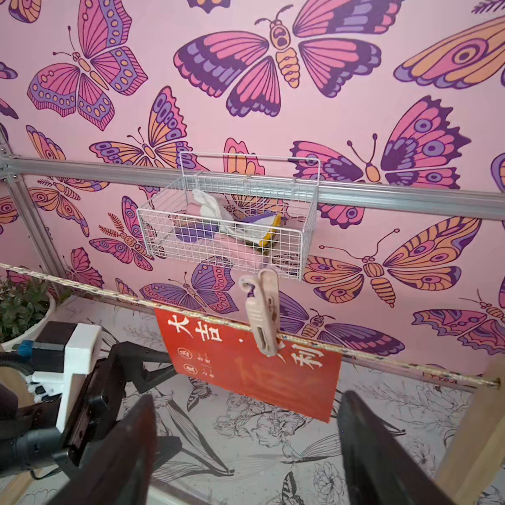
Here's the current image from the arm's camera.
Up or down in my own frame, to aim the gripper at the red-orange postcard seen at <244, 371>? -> In the gripper's frame, pointing straight at the red-orange postcard seen at <244, 371> requires the gripper to move down.
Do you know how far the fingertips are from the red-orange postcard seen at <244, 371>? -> The distance separating the red-orange postcard seen at <244, 371> from the fingertips is 5.4 inches.
